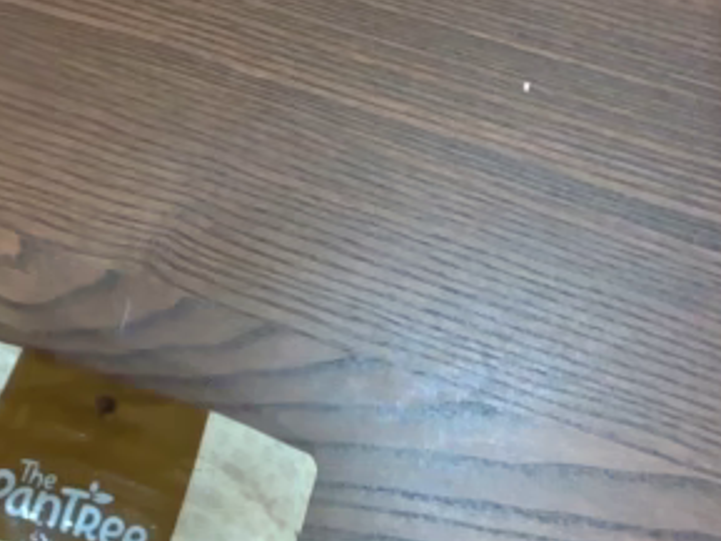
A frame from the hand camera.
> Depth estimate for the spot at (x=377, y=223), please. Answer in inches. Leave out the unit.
12.3
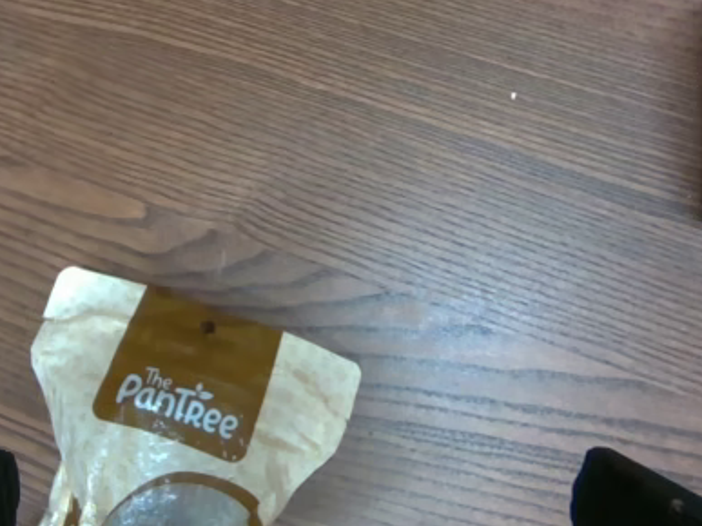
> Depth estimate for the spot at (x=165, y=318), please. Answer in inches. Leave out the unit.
10.4
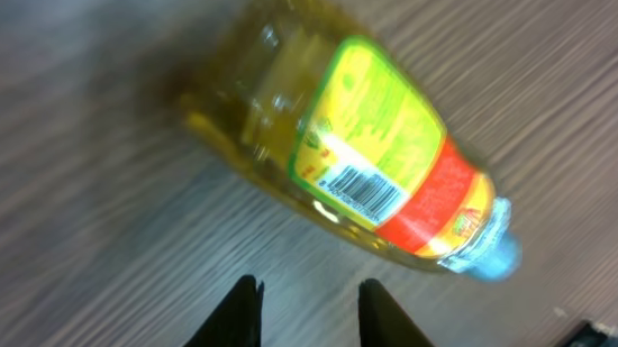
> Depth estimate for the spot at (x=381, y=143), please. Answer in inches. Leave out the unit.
4.5
